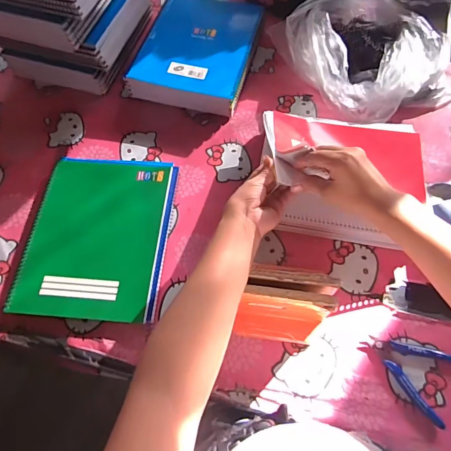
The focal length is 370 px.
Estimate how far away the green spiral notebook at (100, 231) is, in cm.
58.4
